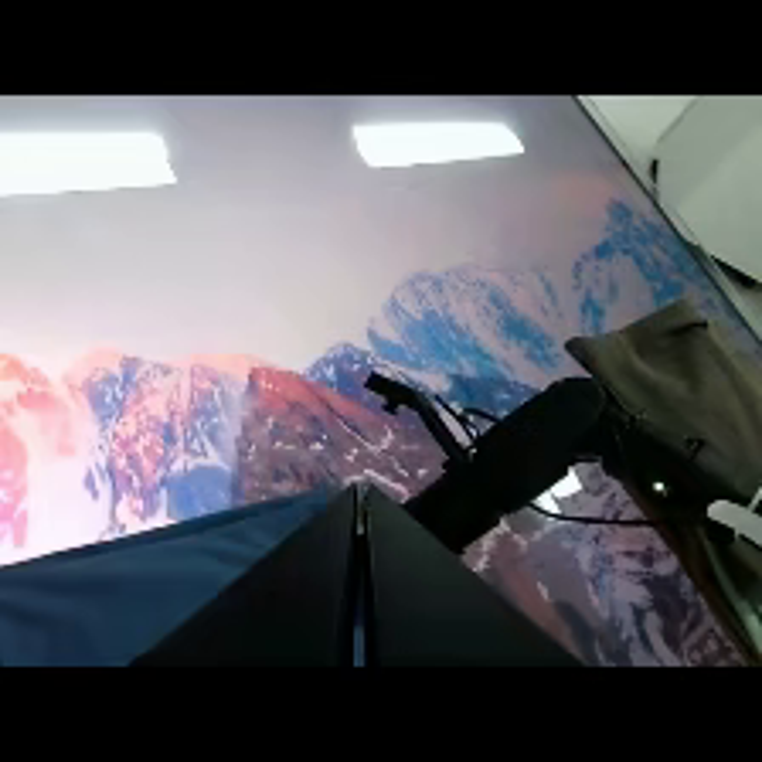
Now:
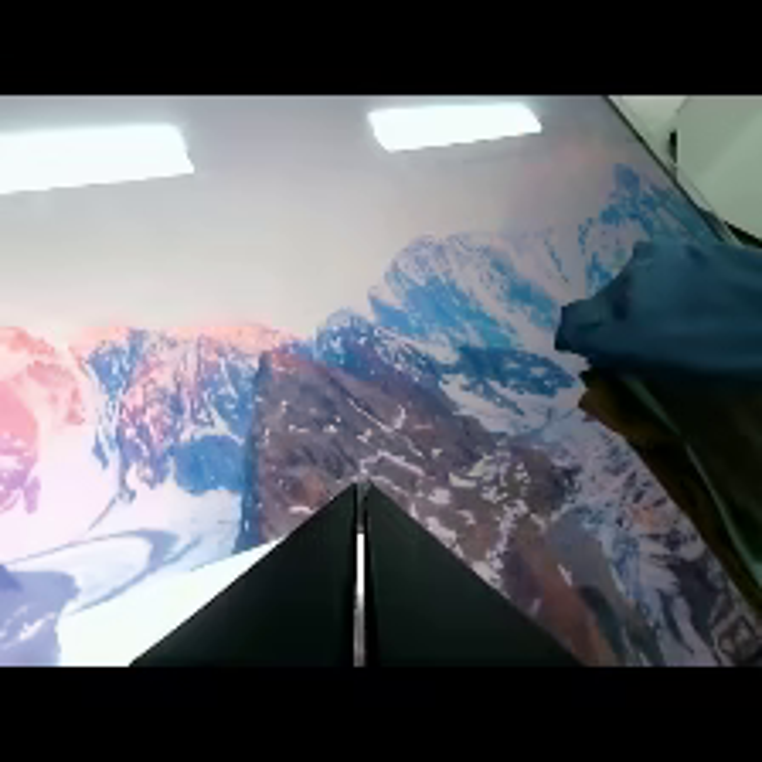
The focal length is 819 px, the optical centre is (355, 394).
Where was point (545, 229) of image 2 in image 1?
[540, 264]
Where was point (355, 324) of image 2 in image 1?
[349, 351]
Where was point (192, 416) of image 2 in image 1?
[185, 446]
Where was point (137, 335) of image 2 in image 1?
[131, 362]
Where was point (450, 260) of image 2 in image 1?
[448, 294]
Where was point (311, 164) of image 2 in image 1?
[308, 193]
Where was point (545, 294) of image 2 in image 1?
[541, 330]
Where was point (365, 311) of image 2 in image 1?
[362, 343]
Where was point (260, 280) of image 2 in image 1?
[256, 309]
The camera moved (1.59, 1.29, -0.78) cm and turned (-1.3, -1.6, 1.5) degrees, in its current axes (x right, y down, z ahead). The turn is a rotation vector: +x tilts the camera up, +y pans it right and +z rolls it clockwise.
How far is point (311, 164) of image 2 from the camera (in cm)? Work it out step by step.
In image 1: (308, 193)
Lens distortion: small
Corrected for the turn = (308, 193) rotated by (1.3, 1.6, -1.5) degrees = (325, 174)
Disparity in x = 325 - 311 = 14 px
Pixels from centre = 325 - 355 = -30 px
Depth = (focal length * move right - pixels from centre * move ahead) / disparity = (819 * 1.59 - (-30) * (-0.78)) / 14 = (1302.21 - 23.4) / 14 = 1278.81 / 14 = 91.3 cm
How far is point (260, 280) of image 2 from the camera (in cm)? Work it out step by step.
In image 1: (256, 309)
Lens distortion: small
Corrected for the turn = (256, 309) rotated by (1.3, 1.6, -1.5) degrees = (276, 293)
Disparity in x = 276 - 260 = 16 px
Pixels from centre = 276 - 355 = -79 px
Depth = (focal length * move right - pixels from centre * move ahead) / disparity = (819 * 1.59 - (-79) * (-0.78)) / 16 = (1302.21 - 61.62) / 16 = 1240.59 / 16 = 77.5 cm
